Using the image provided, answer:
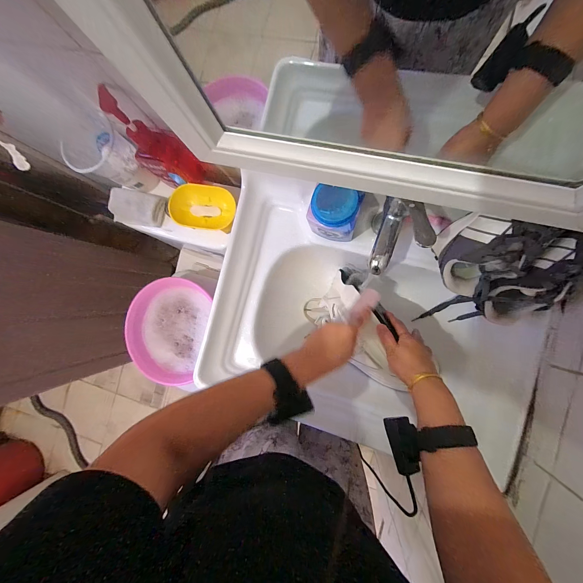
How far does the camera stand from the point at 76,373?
41.56 inches

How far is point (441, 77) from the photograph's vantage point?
0.491m

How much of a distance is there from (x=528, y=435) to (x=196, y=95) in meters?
0.642

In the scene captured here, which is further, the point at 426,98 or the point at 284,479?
the point at 426,98

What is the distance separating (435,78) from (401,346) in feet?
1.706

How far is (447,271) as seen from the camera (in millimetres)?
414

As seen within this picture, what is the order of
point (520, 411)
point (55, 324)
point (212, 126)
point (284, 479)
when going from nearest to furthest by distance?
point (212, 126) → point (284, 479) → point (520, 411) → point (55, 324)

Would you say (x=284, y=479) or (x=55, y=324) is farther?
(x=55, y=324)

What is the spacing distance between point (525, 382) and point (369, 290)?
0.304 metres

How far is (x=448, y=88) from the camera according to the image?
497 millimetres

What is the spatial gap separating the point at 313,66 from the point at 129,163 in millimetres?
441

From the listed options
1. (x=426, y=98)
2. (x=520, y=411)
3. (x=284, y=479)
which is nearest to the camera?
(x=284, y=479)

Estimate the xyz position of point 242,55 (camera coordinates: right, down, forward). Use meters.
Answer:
(-0.284, -1.372, 1.480)

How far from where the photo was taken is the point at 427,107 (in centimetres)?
52.6

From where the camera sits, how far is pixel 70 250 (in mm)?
951

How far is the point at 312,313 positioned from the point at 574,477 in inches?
19.36

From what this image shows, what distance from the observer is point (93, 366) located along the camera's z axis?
1.102m

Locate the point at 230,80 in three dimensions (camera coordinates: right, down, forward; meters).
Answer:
(-0.187, -0.652, 0.785)

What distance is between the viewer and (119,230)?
45.25 inches

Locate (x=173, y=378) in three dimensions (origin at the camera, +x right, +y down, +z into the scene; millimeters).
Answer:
(-383, 283, 830)

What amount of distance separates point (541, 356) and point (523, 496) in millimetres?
225

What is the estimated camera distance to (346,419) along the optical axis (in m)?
0.502

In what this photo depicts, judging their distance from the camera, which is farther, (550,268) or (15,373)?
(15,373)
